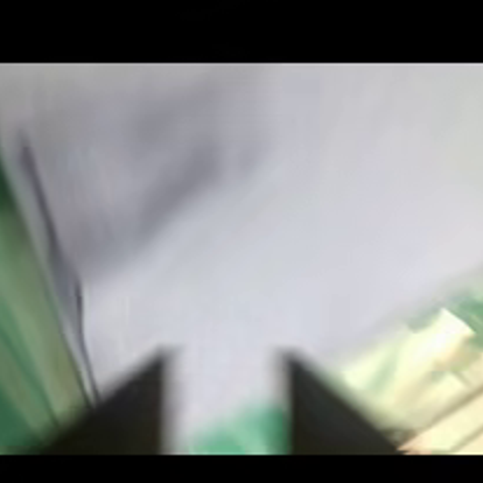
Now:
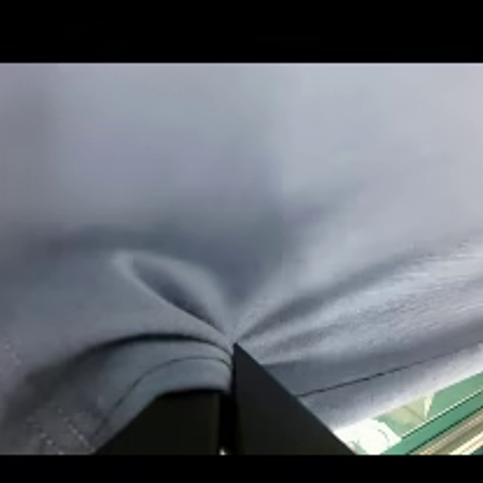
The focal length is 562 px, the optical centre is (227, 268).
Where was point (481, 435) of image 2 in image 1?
out of view
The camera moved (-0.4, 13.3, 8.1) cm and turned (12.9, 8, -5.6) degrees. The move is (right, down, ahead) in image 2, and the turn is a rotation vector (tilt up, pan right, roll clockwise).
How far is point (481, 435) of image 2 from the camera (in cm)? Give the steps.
Same point in image 1: out of view, so can't triangulate
Depth by eye ≈ 50.4 cm
